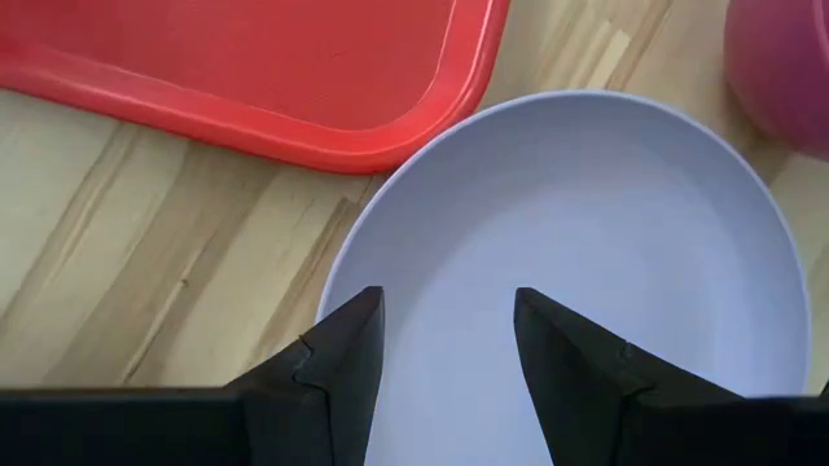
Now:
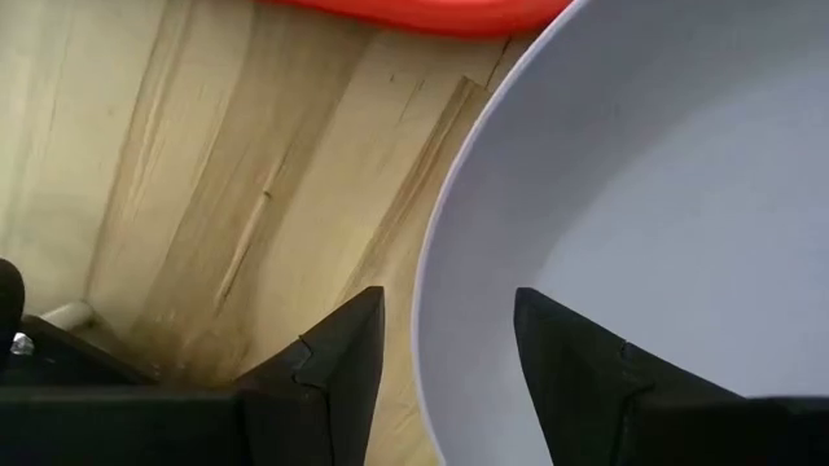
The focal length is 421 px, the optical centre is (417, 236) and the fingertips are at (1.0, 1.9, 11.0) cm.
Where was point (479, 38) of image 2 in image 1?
[353, 175]
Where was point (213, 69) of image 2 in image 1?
[147, 182]
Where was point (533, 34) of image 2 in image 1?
[390, 170]
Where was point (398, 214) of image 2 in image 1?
[295, 293]
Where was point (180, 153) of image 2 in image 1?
[107, 246]
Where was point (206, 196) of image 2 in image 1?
[127, 282]
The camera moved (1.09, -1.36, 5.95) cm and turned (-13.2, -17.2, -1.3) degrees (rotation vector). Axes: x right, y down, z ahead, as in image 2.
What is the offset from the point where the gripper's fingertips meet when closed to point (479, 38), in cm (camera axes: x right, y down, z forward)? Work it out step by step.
Same point in image 1: (353, 175)
Lens distortion: small
Without the rotation = (353, 175) rotated by (13.2, 17.2, 1.3) degrees = (484, 70)
Shift in y = 70 − 38 = 32 px
Pixels from centre = 70 − 236 = -166 px
Depth = (focal length × move down − pixels from centre × move ahead) ÷ shift = (421 × (-1.36) − (-166) × 5.95) ÷ 32 = (-572.56 − (-987.7)) ÷ 32 = 415.14 ÷ 32 = 13.0 cm
Right of the camera = (x − centre x) × depth ÷ focal length = (479 − 417) × 13.0 ÷ 421 = 1.9 cm
Down from the camera = (y − centre y) × depth ÷ focal length = (38 − 236) × 13.0 ÷ 421 = -6.1 cm
From the fingertips = (right, down, depth) − fingertips = (1.9, -6.1, 13.0) − (1.0, 1.9, 11.0) = (0.9, -8.0, 2.0) cm
Between the fingers? no
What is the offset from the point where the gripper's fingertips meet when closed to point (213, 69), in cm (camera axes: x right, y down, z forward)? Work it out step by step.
Same point in image 1: (147, 182)
Lens distortion: small
Without the rotation = (147, 182) rotated by (13.2, 17.2, 1.3) degrees = (294, 88)
Shift in x = 294 − 213 = 81 px
Pixels from centre = 294 − 417 = -123 px
Depth = (focal length × move right − pixels from centre × move ahead) ÷ shift = (421 × 1.09 − (-123) × 5.95) ÷ 81 = (458.89 − (-731.85)) ÷ 81 = 1190.74 ÷ 81 = 14.7 cm
Right of the camera = (x − centre x) × depth ÷ focal length = (213 − 417) × 14.7 ÷ 421 = -7.1 cm
Down from the camera = (y − centre y) × depth ÷ focal length = (69 − 236) × 14.7 ÷ 421 = -5.8 cm
From the fingertips = (right, down, depth) − fingertips = (-7.1, -5.8, 14.7) − (1.0, 1.9, 11.0) = (-8.1, -7.7, 3.7) cm
Between the fingers? no
